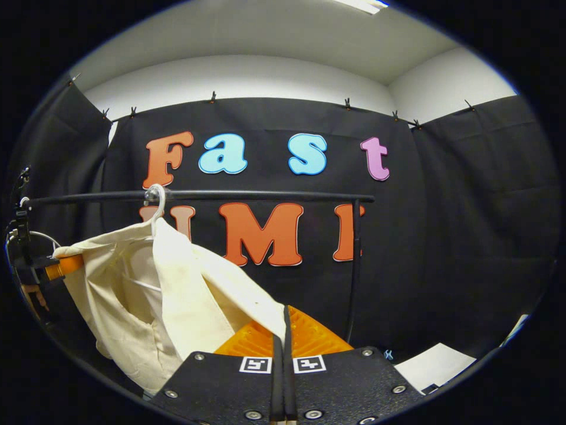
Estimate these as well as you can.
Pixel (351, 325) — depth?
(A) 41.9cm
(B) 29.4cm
A
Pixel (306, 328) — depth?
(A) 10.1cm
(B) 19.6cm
A
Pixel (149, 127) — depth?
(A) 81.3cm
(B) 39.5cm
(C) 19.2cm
A
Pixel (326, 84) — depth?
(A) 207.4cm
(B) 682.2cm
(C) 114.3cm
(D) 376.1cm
C
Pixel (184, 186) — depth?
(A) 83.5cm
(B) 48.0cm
A
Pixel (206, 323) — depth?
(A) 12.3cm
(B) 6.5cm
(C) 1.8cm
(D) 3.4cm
A
